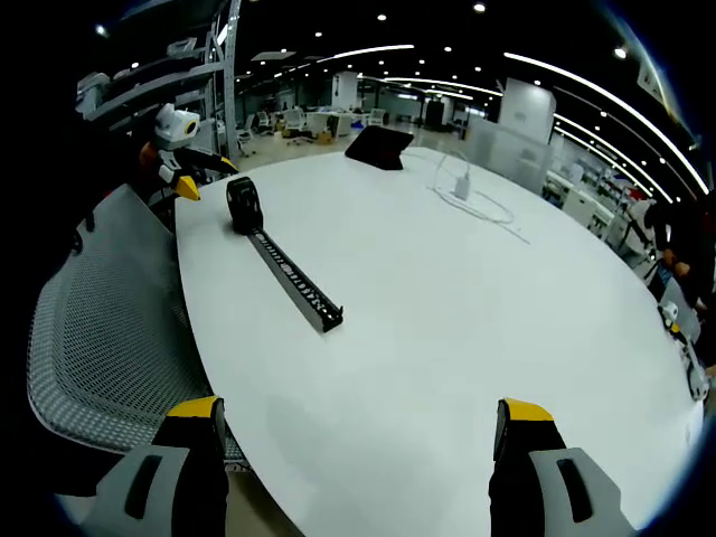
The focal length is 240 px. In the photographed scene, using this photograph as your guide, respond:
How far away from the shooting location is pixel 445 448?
0.498ft

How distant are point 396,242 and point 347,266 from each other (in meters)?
0.095

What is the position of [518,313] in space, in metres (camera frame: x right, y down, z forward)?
(0.210, 0.040, 0.264)

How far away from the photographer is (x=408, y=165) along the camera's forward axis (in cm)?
67.9

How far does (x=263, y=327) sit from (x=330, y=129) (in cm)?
451.0

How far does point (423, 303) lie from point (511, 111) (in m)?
5.917

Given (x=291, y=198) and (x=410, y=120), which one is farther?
(x=410, y=120)

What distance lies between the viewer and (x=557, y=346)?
0.226 m

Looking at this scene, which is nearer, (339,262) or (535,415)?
(535,415)

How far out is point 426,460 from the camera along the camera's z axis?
144 millimetres

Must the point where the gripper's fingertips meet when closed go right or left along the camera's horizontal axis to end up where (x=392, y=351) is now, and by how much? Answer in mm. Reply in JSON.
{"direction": "right", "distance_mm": 26}

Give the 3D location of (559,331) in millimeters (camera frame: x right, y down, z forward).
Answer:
(283, 69, 244)

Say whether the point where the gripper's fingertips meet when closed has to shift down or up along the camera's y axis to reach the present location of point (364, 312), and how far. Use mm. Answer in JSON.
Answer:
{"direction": "up", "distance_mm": 31}

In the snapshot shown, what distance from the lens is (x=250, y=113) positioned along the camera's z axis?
3.783 m

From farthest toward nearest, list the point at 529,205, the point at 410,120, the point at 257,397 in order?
the point at 410,120
the point at 529,205
the point at 257,397

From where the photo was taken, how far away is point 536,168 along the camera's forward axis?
0.836 meters

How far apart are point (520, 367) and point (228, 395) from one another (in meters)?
0.295

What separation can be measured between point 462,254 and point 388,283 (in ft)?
0.476

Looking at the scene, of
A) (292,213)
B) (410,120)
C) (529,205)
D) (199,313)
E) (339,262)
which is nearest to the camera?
(199,313)

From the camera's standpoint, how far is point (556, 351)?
220mm

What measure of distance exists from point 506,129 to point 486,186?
639mm

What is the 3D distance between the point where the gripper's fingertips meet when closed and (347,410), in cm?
6.6

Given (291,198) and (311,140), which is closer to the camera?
(291,198)

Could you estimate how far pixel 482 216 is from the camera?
45.7 cm

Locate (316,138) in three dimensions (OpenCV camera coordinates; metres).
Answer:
(-0.818, -2.664, 3.702)

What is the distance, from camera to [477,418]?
6.68 inches

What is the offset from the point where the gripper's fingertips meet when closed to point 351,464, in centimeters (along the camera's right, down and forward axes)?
(-1.1, 7.5, 1.5)
